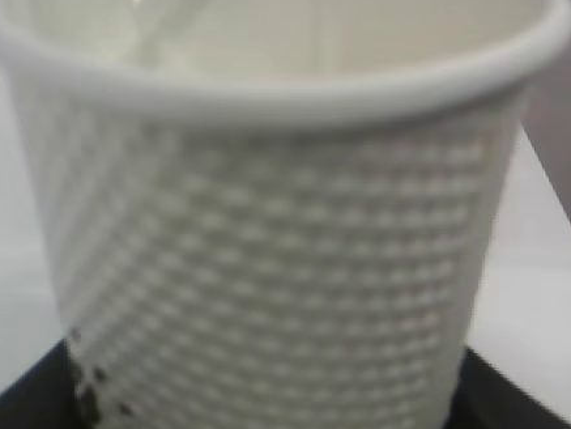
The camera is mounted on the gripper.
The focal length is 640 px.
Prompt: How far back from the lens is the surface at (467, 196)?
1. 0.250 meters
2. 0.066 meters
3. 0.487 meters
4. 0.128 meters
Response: 2. 0.066 meters

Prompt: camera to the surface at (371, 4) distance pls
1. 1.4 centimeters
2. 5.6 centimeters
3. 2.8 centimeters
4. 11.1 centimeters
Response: 4. 11.1 centimeters

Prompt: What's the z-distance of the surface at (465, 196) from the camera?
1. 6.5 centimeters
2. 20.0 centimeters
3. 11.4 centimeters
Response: 1. 6.5 centimeters

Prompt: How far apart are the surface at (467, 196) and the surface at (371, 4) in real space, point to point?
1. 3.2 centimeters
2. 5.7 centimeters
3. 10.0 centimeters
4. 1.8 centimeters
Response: 2. 5.7 centimeters

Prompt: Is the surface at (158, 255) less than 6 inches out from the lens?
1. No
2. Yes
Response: 2. Yes

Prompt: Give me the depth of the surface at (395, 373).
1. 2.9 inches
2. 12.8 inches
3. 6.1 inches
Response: 1. 2.9 inches

